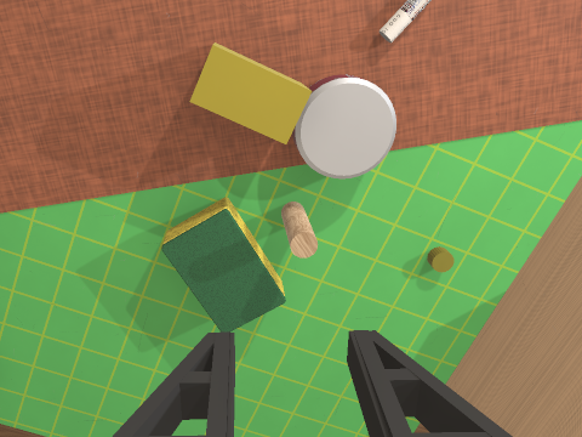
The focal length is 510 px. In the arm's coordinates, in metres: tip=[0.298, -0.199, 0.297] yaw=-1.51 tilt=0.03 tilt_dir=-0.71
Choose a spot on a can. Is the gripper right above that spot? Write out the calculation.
Can: pixel (344, 126)
Going straight down, the gripper lands at: (247, 121)
Gap right in the image ≈ 0.081 m
Gap up in the image ≈ -0.012 m
Image right, in the arm's axes = (cos(yaw), sin(yaw)) = (cos(-1.51), sin(-1.51)) = (0.061, -0.998)
Image up, in the arm's axes = (-sin(yaw), cos(yaw)) = (0.998, 0.061)
Move = gap right · image right + gap up · image up = 0.081 · (0.061, -0.998) + (-0.012) · (0.998, 0.061) = (-0.007, -0.082) m
New position = tip + move = (0.298, -0.199) + (-0.007, -0.082) = (0.291, -0.281) m
Distance to move = √((-0.007)² + (-0.082)²) = 0.082 m
Lined up (within 0.02 m)? 0.082 ≥ 0.02, so no
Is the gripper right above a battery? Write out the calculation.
Battery: pixel (403, 18)
Going straight down, the gripper lands at: (247, 121)
Gap right in the image ≈ 0.130 m
Gap up in the image ≈ 0.070 m
Image right, in the arm's axes = (cos(yaw), sin(yaw)) = (cos(-1.51), sin(-1.51)) = (0.061, -0.998)
Image up, in the arm's axes = (-sin(yaw), cos(yaw)) = (0.998, 0.061)
Move = gap right · image right + gap up · image up = 0.130 · (0.061, -0.998) + 0.070 · (0.998, 0.061) = (0.078, -0.125) m
New position = tip + move = (0.298, -0.199) + (0.078, -0.125) = (0.376, -0.324) m
Distance to move = √(0.078² + (-0.125)²) = 0.147 m
Lined up (within 0.02 m)? 0.147 ≥ 0.02, so no
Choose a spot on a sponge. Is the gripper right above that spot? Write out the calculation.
Sponge: pixel (223, 266)
Going straight down, the gripper lands at: (247, 121)
Gap right in the image ≈ -0.022 m
Gap up in the image ≈ -0.134 m
Image right, in the arm's axes = (cos(yaw), sin(yaw)) = (cos(-1.51), sin(-1.51)) = (0.061, -0.998)
Image up, in the arm's axes = (-sin(yaw), cos(yaw)) = (0.998, 0.061)
Move = gap right · image right + gap up · image up = -0.022 · (0.061, -0.998) + (-0.134) · (0.998, 0.061) = (-0.135, 0.014) m
New position = tip + move = (0.298, -0.199) + (-0.135, 0.014) = (0.163, -0.185) m
Distance to move = √((-0.135)² + 0.014²) = 0.136 m
Lined up (within 0.02 m)? 0.136 ≥ 0.02, so no
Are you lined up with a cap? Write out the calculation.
Cap: pixel (440, 259)
Going straight down, the gripper lands at: (247, 121)
Gap right in the image ≈ 0.186 m
Gap up in the image ≈ -0.147 m
Image right, in the arm's axes = (cos(yaw), sin(yaw)) = (cos(-1.51), sin(-1.51)) = (0.061, -0.998)
Image up, in the arm's axes = (-sin(yaw), cos(yaw)) = (0.998, 0.061)
Move = gap right · image right + gap up · image up = 0.186 · (0.061, -0.998) + (-0.147) · (0.998, 0.061) = (-0.135, -0.195) m
New position = tip + move = (0.298, -0.199) + (-0.135, -0.195) = (0.163, -0.394) m
Distance to move = √((-0.135)² + (-0.195)²) = 0.237 m
Lined up (within 0.02 m)? 0.237 ≥ 0.02, so no
